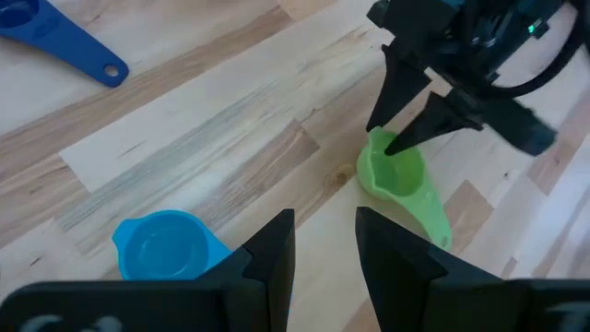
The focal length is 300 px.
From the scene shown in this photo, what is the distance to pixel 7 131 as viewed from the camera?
230 mm

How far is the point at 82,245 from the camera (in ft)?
0.723

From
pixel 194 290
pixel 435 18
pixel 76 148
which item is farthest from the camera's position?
pixel 76 148

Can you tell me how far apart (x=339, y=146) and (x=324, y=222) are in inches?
3.28

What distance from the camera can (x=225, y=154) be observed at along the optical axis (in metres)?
0.276

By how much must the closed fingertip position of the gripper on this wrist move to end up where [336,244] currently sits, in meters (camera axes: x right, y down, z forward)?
(0.026, 0.051, 0.169)

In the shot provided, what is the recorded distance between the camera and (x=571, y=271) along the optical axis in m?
0.344

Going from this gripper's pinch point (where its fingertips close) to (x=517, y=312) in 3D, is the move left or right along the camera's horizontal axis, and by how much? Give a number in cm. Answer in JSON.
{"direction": "right", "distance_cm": 1.8}

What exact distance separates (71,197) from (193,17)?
0.212 metres

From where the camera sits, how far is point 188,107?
11.00 inches

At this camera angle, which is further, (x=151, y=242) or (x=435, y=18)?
(x=151, y=242)

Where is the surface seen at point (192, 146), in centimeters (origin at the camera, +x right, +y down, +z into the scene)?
(-9.5, -2.1, 26.9)

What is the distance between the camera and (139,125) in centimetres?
26.1

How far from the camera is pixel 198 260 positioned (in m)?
0.228

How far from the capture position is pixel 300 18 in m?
0.356

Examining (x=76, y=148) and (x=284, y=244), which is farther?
(x=76, y=148)

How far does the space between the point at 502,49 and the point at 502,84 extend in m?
0.249

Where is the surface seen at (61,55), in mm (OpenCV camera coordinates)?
(-197, -95, 246)

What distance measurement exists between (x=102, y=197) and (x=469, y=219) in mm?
361

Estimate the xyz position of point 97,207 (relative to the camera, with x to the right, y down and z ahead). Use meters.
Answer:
(-0.157, 0.030, 0.231)

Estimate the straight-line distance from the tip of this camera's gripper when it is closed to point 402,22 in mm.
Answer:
166

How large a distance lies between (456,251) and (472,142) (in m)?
0.141

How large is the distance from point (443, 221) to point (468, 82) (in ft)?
0.491

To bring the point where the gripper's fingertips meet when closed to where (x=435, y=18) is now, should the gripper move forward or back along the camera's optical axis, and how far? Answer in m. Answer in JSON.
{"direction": "forward", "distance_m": 0.078}

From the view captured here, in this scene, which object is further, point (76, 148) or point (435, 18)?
point (76, 148)

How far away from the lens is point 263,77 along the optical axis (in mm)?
314

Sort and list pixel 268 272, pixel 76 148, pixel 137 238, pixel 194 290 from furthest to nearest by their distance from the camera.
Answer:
pixel 76 148 > pixel 137 238 > pixel 268 272 > pixel 194 290
